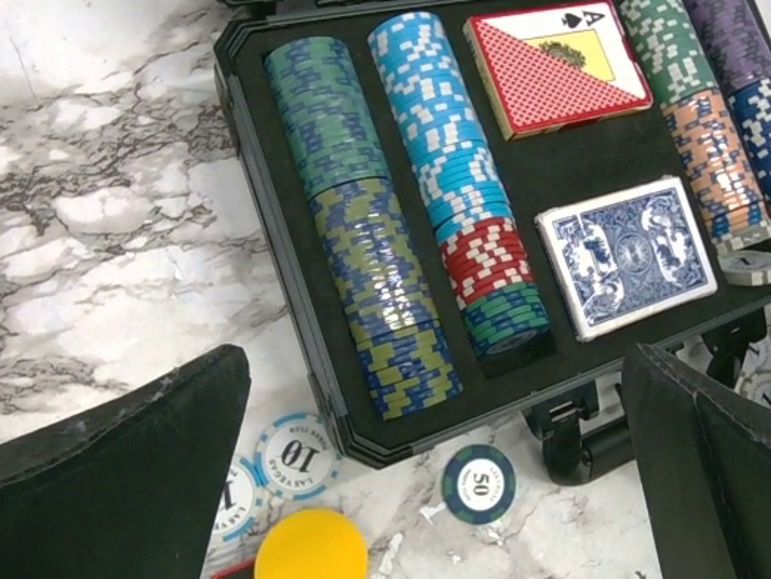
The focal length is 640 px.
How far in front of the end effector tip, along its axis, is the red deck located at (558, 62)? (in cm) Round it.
Roughly 22 cm ahead of the tips.
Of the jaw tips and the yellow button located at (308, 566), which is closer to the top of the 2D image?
The jaw tips are nearer the top of the 2D image than the yellow button located at (308, 566).
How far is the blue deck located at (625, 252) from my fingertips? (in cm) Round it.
approx 20 cm
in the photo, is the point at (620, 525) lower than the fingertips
Yes.
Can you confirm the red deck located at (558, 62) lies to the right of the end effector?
yes
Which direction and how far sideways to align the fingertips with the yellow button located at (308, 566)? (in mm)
From here, 65 mm to the left.
